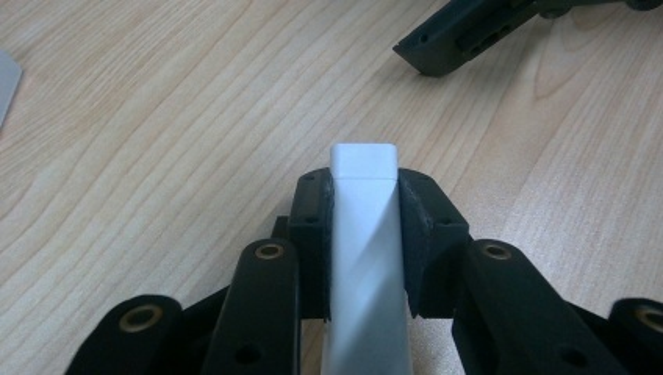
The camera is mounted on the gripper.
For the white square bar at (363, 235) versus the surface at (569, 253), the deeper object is the surface at (569, 253).
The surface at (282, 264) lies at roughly 6 cm from the camera.
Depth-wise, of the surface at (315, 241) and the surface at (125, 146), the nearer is the surface at (315, 241).
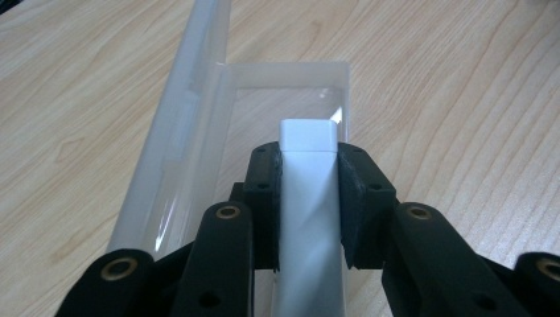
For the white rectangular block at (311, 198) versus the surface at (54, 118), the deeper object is the surface at (54, 118).
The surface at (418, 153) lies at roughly 15 cm from the camera.
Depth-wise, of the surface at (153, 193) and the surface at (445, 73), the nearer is the surface at (153, 193).
